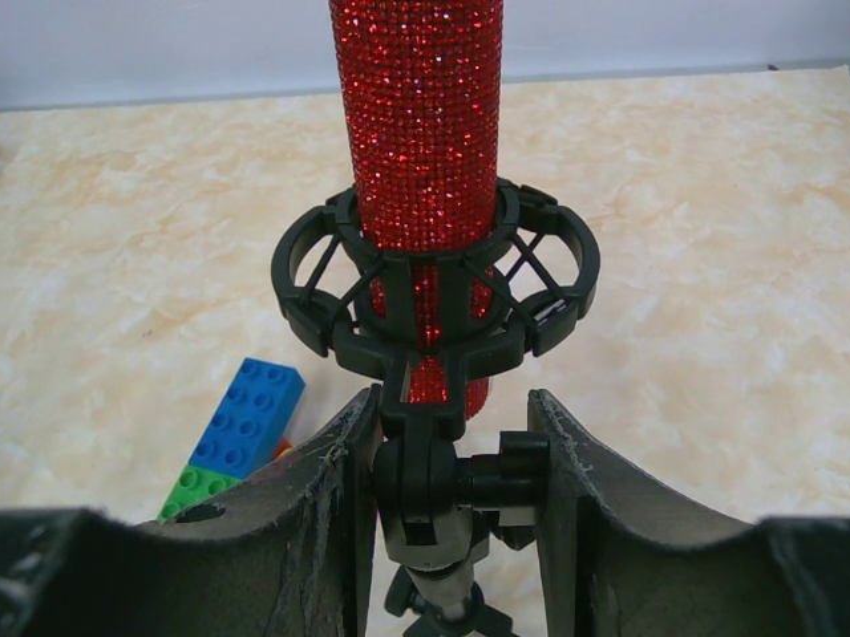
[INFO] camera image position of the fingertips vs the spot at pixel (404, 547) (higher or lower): Higher.
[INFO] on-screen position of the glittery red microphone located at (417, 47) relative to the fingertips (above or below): Above.
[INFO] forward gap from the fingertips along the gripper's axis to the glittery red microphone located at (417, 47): 4cm.
